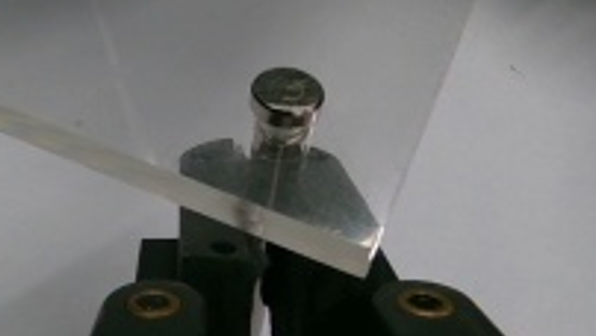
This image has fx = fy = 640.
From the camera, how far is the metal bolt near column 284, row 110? Maybe 0.091 m.
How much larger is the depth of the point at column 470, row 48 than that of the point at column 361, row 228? The gap is 0.151 m.
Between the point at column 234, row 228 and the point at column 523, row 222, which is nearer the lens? Looks like the point at column 234, row 228.
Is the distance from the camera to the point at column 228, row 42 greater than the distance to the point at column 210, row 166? yes
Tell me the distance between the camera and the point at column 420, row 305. The camera is 0.078 m from the point at column 420, row 305.
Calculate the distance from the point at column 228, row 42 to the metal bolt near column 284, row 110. Approximately 0.110 m.
